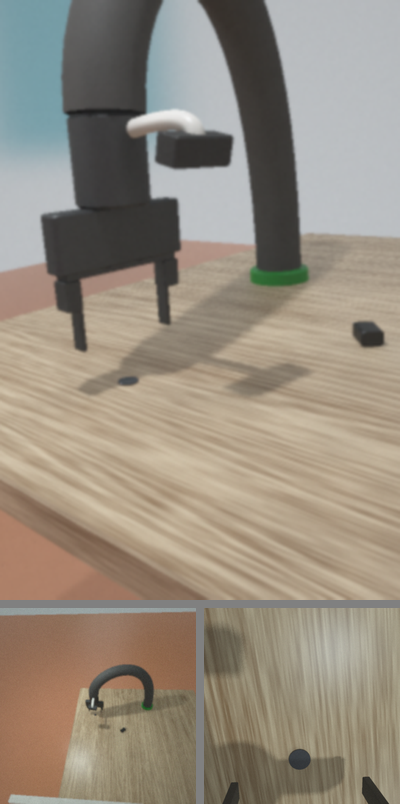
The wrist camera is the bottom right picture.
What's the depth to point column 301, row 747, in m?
~0.20m.
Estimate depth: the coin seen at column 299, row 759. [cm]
~20cm.
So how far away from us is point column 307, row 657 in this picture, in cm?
~19cm.
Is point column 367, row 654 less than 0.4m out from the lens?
Yep.
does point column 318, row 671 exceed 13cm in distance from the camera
Yep.
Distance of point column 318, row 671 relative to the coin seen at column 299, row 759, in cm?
~8cm.
